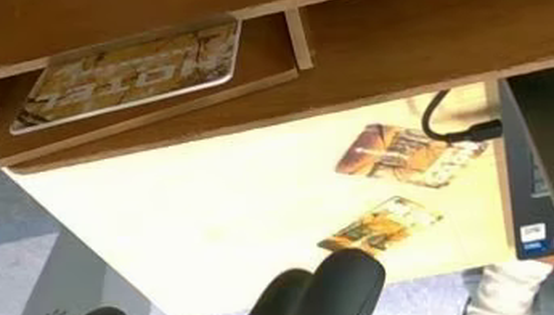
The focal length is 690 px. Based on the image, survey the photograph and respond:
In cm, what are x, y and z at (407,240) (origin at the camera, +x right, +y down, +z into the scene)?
(9.8, 6.4, 53.9)

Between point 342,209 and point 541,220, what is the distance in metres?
0.14

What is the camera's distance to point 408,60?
18.4cm

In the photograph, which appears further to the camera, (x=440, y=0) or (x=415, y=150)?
(x=415, y=150)

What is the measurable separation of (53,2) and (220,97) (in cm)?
5.5

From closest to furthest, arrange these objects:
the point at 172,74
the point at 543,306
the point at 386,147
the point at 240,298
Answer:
the point at 172,74, the point at 386,147, the point at 240,298, the point at 543,306

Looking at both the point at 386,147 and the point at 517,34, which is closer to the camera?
the point at 517,34

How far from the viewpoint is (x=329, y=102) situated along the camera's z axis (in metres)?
0.18

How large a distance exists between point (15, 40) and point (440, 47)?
113mm

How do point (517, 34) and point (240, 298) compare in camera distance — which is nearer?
point (517, 34)

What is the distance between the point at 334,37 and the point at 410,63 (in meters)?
0.02

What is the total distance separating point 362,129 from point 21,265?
81.74 inches

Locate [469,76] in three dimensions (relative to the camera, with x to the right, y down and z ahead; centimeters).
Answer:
(4.7, -2.0, 17.7)

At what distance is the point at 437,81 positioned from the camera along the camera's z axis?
17.8 centimetres

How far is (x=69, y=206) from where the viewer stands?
0.46 metres

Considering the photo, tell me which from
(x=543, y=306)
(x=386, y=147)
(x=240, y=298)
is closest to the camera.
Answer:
(x=386, y=147)

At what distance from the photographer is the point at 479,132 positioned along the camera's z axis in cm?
41.2

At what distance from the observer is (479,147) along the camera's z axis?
1.465ft

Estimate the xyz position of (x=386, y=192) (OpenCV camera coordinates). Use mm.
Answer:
(73, 24, 483)

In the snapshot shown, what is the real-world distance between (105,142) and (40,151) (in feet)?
0.06

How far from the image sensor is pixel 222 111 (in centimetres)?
18.9

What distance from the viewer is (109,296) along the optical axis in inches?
54.14

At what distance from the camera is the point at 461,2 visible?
19.4 cm
